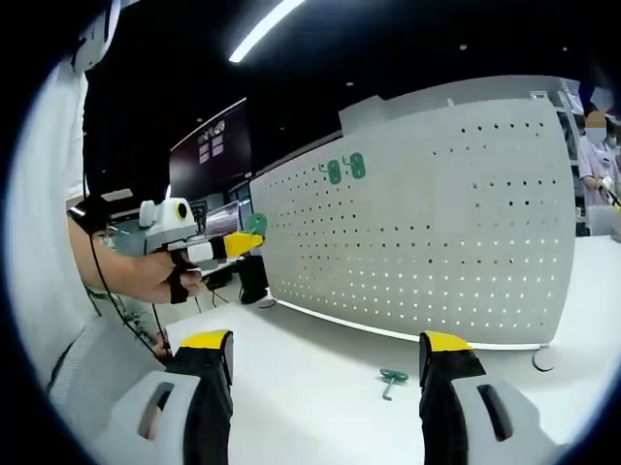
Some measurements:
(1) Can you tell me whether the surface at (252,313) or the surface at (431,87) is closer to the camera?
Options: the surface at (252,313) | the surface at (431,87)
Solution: the surface at (252,313)
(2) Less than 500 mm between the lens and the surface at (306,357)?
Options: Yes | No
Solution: Yes
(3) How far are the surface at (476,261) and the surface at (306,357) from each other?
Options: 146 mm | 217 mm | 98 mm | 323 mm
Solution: 323 mm
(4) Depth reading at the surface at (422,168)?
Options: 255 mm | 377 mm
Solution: 255 mm
